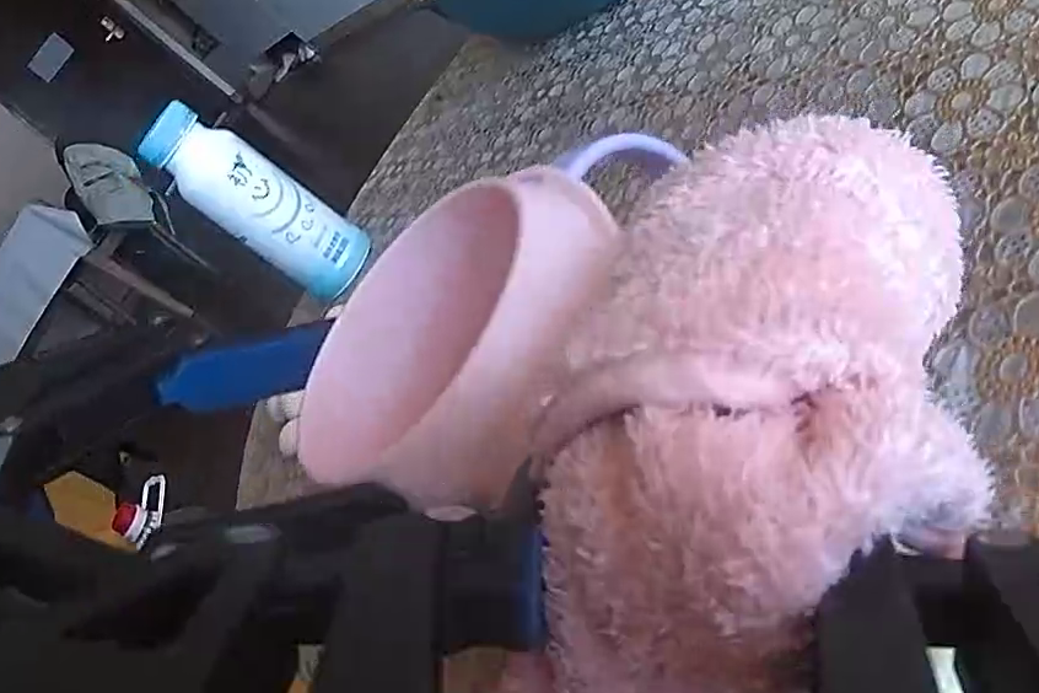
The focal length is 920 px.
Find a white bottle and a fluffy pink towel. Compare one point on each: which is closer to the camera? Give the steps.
White bottle: at (220, 173), depth ≈ 49.7 cm
Fluffy pink towel: at (739, 429), depth ≈ 9.6 cm
Comparison: 9.6 < 49.7
Closer to the camera: fluffy pink towel
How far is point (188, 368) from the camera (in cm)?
23.2
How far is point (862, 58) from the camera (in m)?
0.320
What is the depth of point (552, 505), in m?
0.097
